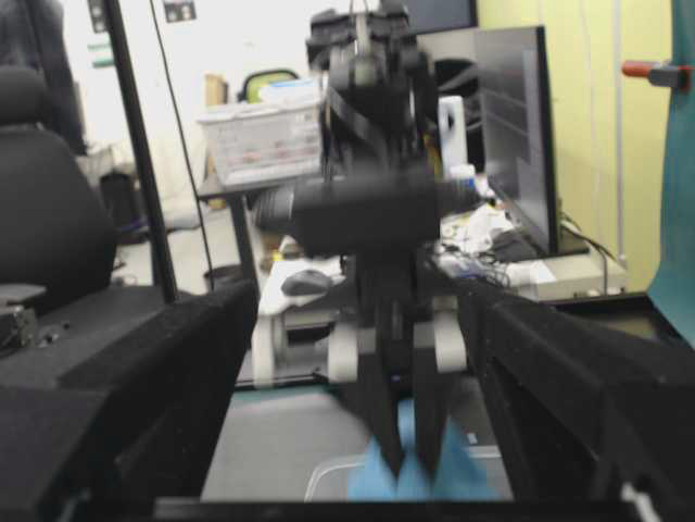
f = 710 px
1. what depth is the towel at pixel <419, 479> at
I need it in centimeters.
37.1 centimeters.
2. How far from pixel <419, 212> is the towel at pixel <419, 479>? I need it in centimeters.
14.1 centimeters.
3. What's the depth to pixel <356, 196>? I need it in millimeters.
338 millimeters.
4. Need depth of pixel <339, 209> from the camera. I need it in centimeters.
33.8 centimeters.
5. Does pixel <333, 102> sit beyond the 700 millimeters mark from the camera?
No.
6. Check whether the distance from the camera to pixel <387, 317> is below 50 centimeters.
Yes.
